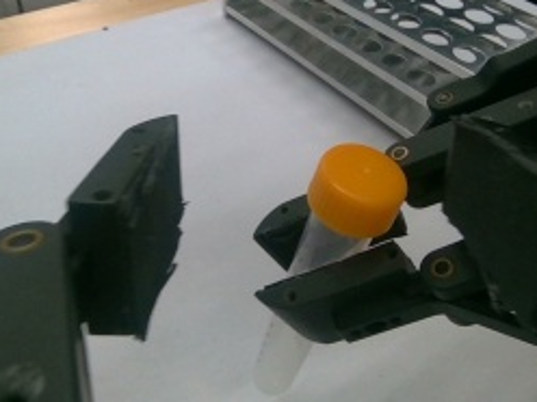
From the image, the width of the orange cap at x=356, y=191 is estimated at 0.020 m.
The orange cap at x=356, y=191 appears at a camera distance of 0.104 m.
